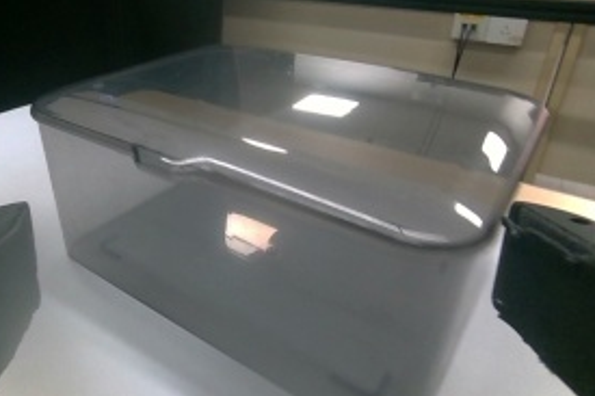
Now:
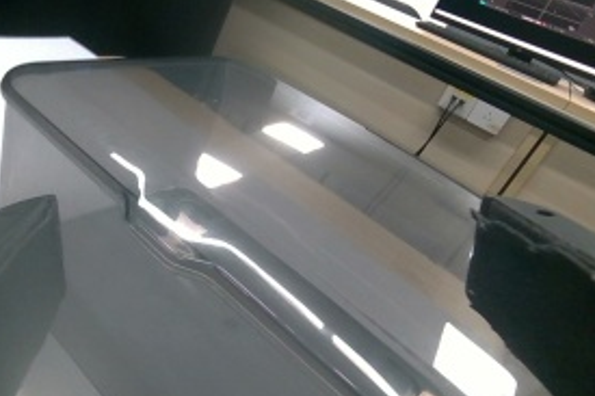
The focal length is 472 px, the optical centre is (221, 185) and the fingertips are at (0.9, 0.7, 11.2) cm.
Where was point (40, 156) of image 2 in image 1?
[76, 160]
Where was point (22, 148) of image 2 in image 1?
[62, 160]
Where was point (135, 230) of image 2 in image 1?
[144, 168]
